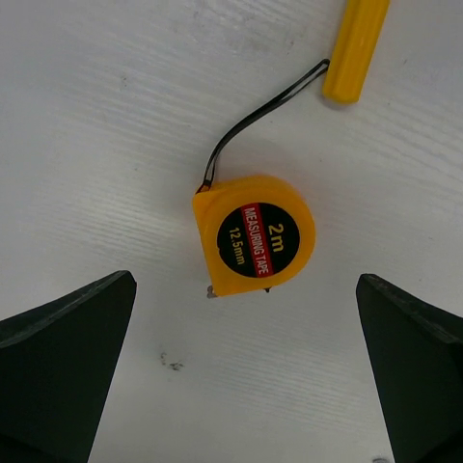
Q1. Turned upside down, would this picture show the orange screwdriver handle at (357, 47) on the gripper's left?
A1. yes

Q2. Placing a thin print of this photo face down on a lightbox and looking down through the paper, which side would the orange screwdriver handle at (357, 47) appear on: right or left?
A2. left

